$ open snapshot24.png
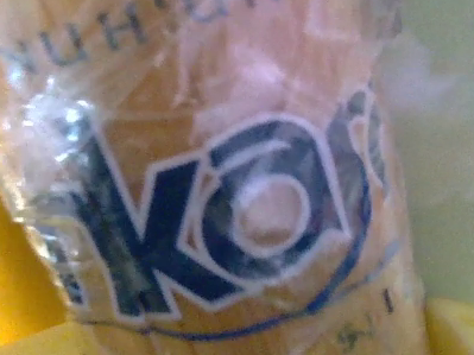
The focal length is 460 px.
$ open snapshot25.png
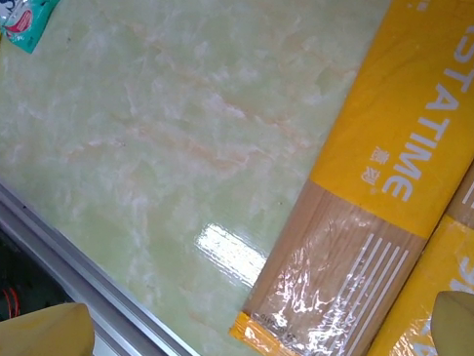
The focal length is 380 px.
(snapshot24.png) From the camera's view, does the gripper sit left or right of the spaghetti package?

right

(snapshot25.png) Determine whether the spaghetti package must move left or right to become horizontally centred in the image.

left

